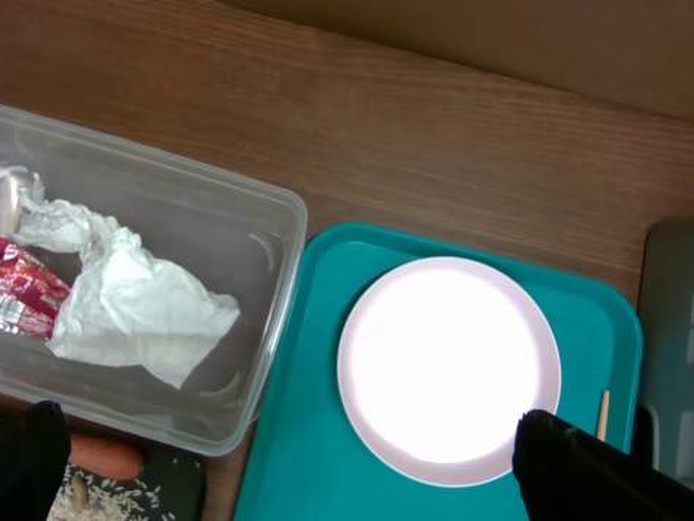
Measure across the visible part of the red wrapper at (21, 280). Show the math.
Physical size ≈ 6.6 cm
Opposite edges: (6, 328), (30, 254)
Size in the image = √((30 − 6)² + (328 − 254)²) = 78 px
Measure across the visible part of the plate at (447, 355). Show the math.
Physical size ≈ 18.7 cm
Opposite edges: (378, 456), (513, 283)
Size in the image = √((513 − 378)² + (456 − 283)²) = 219 px
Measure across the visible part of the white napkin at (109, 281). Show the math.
Physical size ≈ 10.8 cm
Opposite edges: (60, 357), (139, 238)
Size in the image = √((139 − 60)² + (357 − 238)²) = 143 px
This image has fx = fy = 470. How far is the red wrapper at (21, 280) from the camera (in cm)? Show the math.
Depth = focal length × physical size / size in the image = 470 × 6.6 / 78 = 39.8 cm
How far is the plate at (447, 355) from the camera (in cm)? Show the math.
Depth = focal length × physical size / size in the image = 470 × 18.7 / 219 = 40.1 cm
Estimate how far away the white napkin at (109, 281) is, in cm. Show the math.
Depth = focal length × physical size / size in the image = 470 × 10.8 / 143 = 35.5 cm
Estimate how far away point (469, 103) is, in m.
0.454
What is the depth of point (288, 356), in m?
0.405
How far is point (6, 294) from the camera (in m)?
0.381
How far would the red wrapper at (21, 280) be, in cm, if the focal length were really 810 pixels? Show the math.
Depth = focal length × physical size / size in the image = 810 × 6.6 / 78 = 68.5 cm
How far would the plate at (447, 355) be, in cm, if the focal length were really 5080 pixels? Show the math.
Depth = focal length × physical size / size in the image = 5080 × 18.7 / 219 = 433.8 cm
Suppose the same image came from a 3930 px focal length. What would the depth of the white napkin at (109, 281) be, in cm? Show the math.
Depth = focal length × physical size / size in the image = 3930 × 10.8 / 143 = 296.8 cm
